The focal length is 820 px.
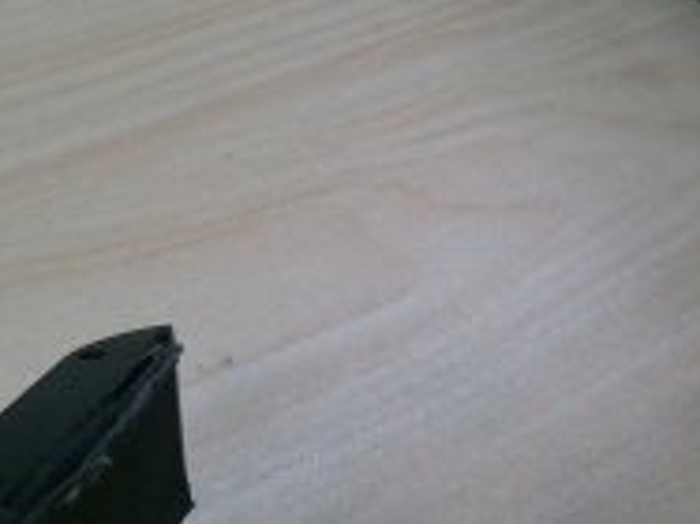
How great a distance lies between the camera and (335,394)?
13.3 centimetres

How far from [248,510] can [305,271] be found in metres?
0.044

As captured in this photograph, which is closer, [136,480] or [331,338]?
[136,480]

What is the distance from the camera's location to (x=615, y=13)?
0.594ft

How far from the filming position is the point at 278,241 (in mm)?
152

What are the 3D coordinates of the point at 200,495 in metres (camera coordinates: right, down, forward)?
(-0.023, 0.036, 0.125)

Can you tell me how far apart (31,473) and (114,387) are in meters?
0.015

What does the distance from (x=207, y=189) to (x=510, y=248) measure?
0.192 feet

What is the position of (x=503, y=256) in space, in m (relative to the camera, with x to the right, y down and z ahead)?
(0.028, -0.001, 0.146)

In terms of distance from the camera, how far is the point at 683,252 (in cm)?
14.3

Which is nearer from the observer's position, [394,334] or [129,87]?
[394,334]

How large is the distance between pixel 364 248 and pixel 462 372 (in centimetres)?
3.0

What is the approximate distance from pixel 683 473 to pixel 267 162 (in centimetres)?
9.5

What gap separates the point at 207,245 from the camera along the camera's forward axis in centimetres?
15.2

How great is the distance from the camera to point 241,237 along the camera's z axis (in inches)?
6.01

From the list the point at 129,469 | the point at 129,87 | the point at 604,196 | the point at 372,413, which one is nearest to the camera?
the point at 129,469

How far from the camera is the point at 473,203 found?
153 millimetres

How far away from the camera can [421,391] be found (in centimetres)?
13.2

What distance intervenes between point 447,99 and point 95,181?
71 mm

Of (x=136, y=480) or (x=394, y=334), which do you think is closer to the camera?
(x=136, y=480)

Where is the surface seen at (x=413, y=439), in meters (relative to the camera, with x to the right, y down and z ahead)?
(0.010, 0.028, 0.127)

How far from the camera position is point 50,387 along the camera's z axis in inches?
3.28

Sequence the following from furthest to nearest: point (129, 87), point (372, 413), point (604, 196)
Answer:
point (129, 87)
point (604, 196)
point (372, 413)
